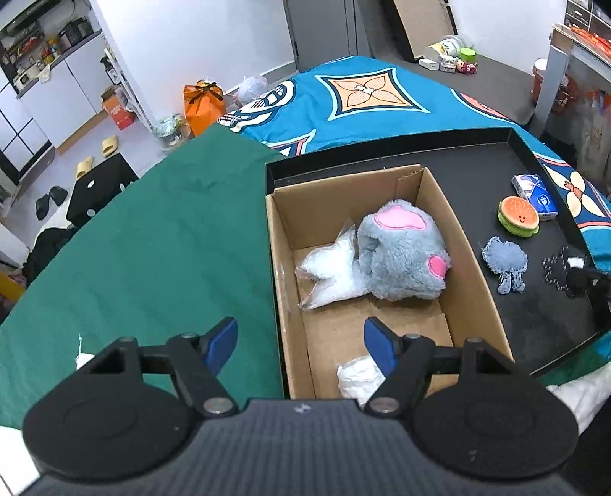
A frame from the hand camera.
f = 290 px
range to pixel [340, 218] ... 29.1 centimeters
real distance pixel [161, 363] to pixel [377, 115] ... 50.7 centimeters
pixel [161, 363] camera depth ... 8.4 centimeters
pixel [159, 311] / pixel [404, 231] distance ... 30.7 centimeters
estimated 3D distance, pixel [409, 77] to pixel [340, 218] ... 45.4 centimeters
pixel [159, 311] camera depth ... 33.4 centimeters
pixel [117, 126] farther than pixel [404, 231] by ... 131.4 centimeters
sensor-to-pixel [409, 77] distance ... 50.3 centimeters
